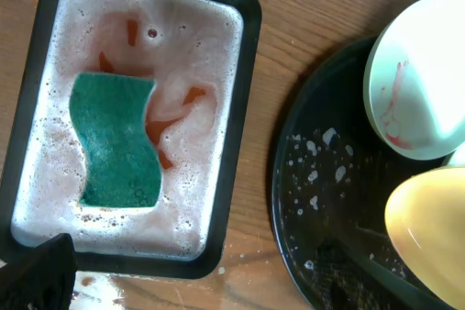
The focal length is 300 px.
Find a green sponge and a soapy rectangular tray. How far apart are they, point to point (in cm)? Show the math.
Green sponge: at (108, 99), depth ~ 25.8 cm
Soapy rectangular tray: at (103, 265), depth ~ 26.5 cm
Gap across the image ~ 14.7 cm
Depth gap = 26.5 - 25.8 = 0.7 cm
Total distance = sqrt(gap across the image**2 + depth gap**2) = sqrt(14.7**2 + 0.7**2) = 14.7 cm
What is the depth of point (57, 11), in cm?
25.9
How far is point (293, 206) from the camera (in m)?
0.321
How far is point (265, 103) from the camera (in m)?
0.322
